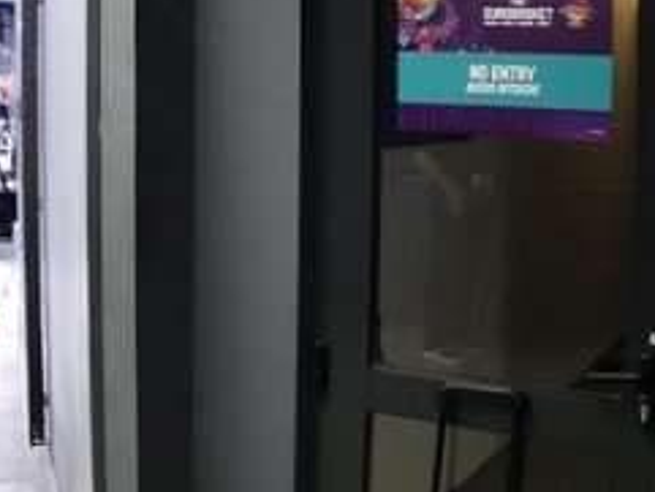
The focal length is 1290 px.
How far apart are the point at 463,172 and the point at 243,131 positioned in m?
0.41

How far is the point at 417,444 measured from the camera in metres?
2.41

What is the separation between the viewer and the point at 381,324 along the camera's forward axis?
2.41 meters

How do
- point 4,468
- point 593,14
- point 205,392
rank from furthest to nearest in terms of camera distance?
point 4,468 → point 205,392 → point 593,14

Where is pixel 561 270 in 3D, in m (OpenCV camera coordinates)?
(0.45, 0.05, 2.56)

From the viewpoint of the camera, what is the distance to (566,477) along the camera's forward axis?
234 cm

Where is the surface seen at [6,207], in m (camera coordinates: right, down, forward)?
(-2.48, -0.30, 9.85)

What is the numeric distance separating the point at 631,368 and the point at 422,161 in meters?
0.52

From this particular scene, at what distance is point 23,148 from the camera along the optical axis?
16.1ft

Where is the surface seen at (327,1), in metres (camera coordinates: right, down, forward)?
(0.00, -0.43, 2.33)

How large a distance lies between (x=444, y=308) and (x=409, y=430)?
24 cm

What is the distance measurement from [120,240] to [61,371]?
1205 millimetres

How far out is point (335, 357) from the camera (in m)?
2.40

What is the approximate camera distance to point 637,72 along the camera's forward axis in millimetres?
2089

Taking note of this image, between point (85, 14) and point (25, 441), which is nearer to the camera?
point (85, 14)

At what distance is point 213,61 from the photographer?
2.44 m

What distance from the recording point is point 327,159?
7.75ft

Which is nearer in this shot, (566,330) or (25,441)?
(566,330)

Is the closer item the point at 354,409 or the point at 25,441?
the point at 354,409

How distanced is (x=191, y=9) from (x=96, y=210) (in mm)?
417

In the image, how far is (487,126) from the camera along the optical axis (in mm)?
2233

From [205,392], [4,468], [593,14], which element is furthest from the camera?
[4,468]

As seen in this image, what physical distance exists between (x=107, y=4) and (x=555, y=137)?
0.83 m
